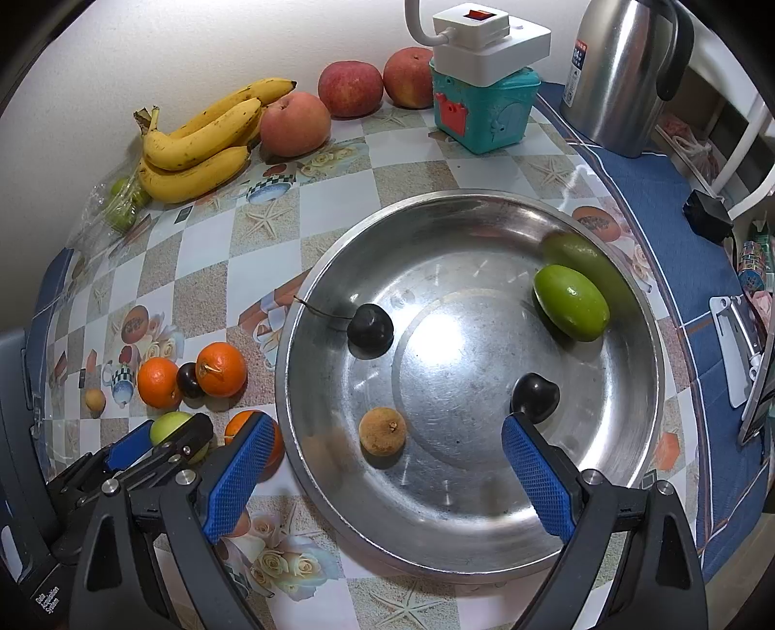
<question>If the goal is to get the steel bowl seen at (630, 388) farther from the photo's vertical midline, should I tap its right or left side?</question>
<answer>Left.</answer>
<question>Suppose a bug flipped the camera feed horizontally. Would the brown round fruit seen at (383, 430) then show up to the left or right of the green fruit seen at (570, 303)?</question>
<answer>Right.</answer>
<question>Suppose a bug flipped the camera feed horizontally. Would the green fruit seen at (570, 303) then show up to the right or left of the brown round fruit seen at (383, 430)?</question>
<answer>Left.</answer>
